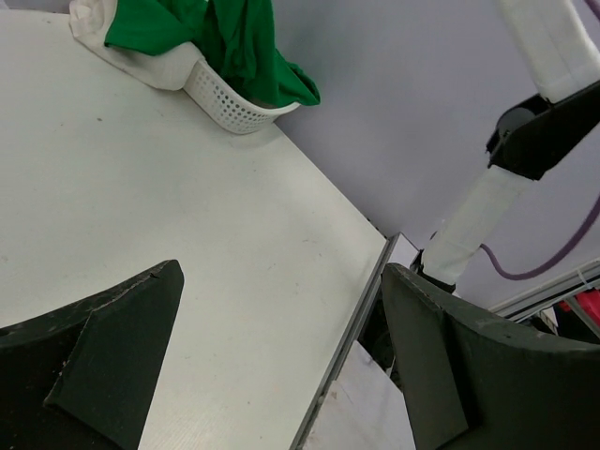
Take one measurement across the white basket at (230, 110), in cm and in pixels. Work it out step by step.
Actual size: about 17.1 cm
Edge pixels: (186, 81), (272, 121)
Size in the image = sqrt((272 - 186)^2 + (121 - 81)^2) = 95 px
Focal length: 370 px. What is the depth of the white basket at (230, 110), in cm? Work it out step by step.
Depth = focal length * actual size / size in the image = 370 * 17.1 / 95 = 66.6 cm
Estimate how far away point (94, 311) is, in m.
0.093
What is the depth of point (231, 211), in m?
0.584
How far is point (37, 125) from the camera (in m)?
0.456
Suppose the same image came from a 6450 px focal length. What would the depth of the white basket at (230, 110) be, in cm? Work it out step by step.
Depth = focal length * actual size / size in the image = 6450 * 17.1 / 95 = 1161.0 cm
